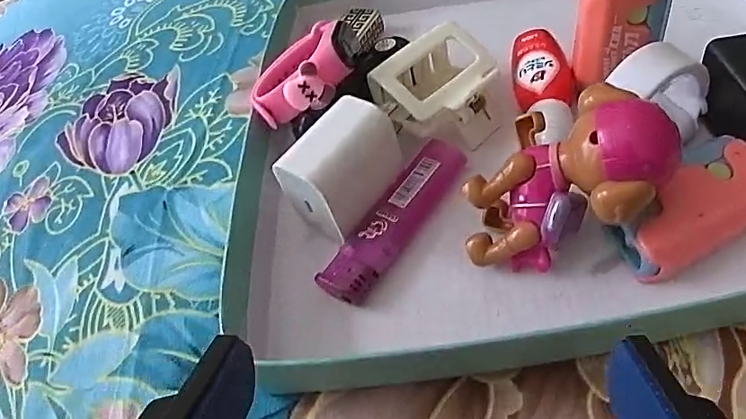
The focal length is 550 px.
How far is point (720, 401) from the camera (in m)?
0.16
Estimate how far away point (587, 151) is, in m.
0.17
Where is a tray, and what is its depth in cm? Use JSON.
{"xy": [430, 367], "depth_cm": 16.8}
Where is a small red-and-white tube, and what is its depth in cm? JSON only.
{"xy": [540, 70], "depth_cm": 24.0}
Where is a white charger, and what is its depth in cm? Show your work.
Pixel: (332, 156)
Edge pixels: (306, 132), (378, 198)
Span in pixels = √((378 − 306)² + (198 − 132)²) = 98 px
True span ≈ 3.8 cm
Depth = focal length × true span / span in pixels = 550 × 3.8 / 98 = 21.3 cm
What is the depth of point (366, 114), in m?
0.20
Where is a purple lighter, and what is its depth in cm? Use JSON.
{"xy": [390, 223], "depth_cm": 21.1}
